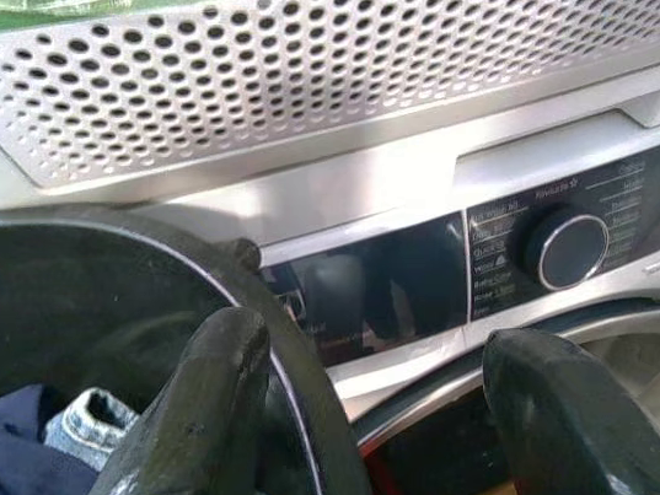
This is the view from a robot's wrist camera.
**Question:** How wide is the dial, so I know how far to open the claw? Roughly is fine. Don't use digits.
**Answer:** five centimetres

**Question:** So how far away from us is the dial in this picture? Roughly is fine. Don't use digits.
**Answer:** thirty centimetres

